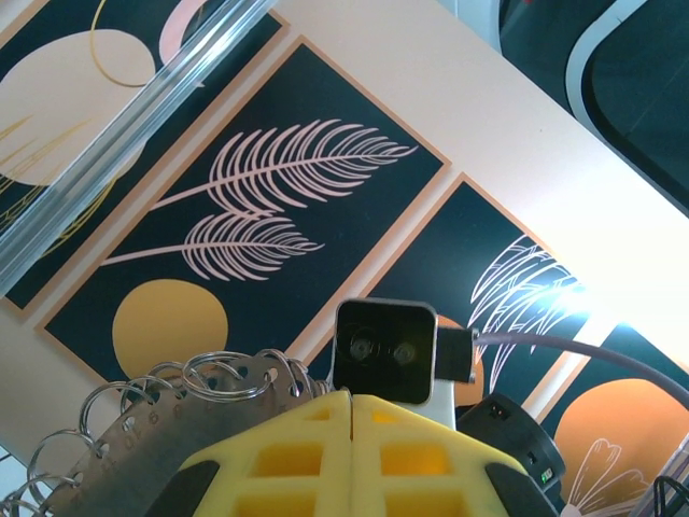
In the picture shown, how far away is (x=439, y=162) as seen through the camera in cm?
69.8

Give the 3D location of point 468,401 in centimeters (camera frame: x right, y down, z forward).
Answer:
(20.3, 22.6, 68.3)

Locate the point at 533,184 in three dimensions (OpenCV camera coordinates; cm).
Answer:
(31.7, -12.6, 70.3)

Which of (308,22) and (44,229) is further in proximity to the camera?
(308,22)

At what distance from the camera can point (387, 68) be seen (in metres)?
0.700

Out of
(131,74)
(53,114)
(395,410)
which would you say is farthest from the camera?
(131,74)

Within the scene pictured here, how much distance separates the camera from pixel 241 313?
0.671 metres

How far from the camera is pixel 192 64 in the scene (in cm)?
65.9

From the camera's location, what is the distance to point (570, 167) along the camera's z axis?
707mm

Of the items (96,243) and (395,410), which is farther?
(96,243)

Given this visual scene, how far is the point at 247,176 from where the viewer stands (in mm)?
682

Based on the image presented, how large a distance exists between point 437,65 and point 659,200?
439 millimetres

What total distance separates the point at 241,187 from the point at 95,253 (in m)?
0.250

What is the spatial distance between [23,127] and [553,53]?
2.267 metres

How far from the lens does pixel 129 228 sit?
0.668 metres

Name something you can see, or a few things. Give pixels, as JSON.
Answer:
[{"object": "curved grey perforated band", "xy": [135, 436]}]

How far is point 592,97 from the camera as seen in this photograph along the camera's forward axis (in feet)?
7.063

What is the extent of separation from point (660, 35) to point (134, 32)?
2.613 metres
